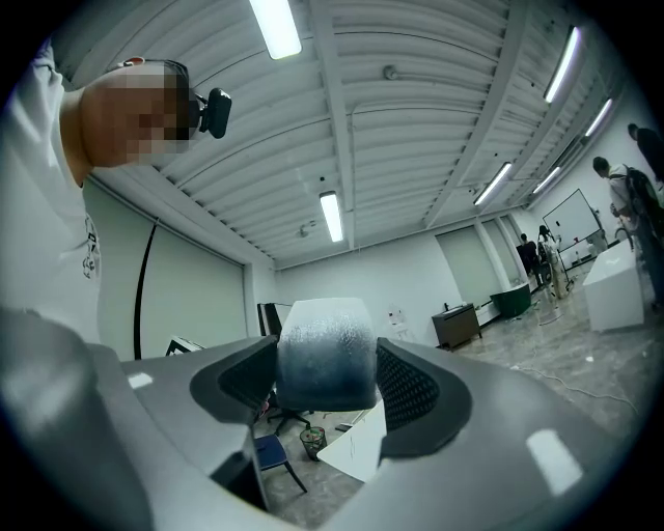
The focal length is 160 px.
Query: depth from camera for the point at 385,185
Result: 220 centimeters
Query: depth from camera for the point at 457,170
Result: 193 centimeters
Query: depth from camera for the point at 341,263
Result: 376 centimeters
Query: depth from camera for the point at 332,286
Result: 361 centimeters
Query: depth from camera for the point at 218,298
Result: 205 centimeters
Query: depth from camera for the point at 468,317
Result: 245 centimeters
